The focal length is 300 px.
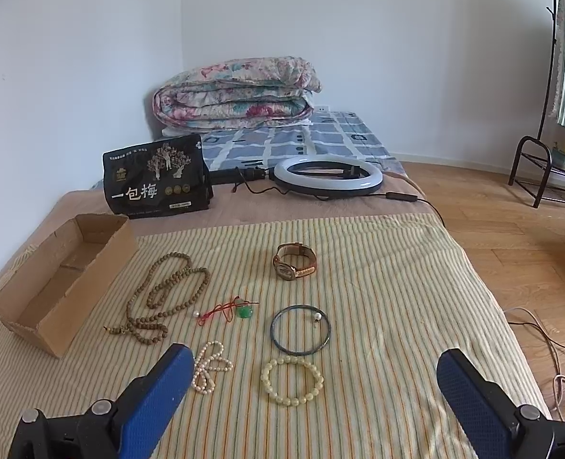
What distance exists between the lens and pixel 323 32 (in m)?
1.406

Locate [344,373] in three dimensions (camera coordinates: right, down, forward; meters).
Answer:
(0.061, 0.146, 0.270)

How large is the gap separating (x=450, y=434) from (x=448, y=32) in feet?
6.510

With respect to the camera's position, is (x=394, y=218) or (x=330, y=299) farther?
(x=394, y=218)

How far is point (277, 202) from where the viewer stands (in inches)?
23.66

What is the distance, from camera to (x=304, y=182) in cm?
59.6

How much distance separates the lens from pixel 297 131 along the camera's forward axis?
3.887 ft

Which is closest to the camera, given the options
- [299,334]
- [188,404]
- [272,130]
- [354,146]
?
[188,404]

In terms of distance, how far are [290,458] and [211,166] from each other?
2.590 feet

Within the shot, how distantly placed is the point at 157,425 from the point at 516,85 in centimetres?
232.2

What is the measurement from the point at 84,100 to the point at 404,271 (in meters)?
1.060

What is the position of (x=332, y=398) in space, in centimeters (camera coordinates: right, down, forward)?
(4.6, 16.3, 24.7)

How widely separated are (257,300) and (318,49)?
159.4 cm

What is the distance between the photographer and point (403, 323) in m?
0.319

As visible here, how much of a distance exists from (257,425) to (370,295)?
21.4 cm

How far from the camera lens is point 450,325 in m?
0.306

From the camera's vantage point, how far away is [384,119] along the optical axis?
1660 mm

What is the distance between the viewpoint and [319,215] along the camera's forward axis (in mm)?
547

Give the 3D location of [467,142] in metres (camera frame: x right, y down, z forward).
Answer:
(1.229, -0.633, 1.655)

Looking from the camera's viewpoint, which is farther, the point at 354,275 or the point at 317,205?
the point at 317,205

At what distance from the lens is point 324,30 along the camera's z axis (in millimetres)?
1399

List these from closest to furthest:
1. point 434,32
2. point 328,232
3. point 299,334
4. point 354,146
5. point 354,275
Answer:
point 299,334 → point 354,275 → point 328,232 → point 354,146 → point 434,32

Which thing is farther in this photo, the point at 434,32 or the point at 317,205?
the point at 434,32
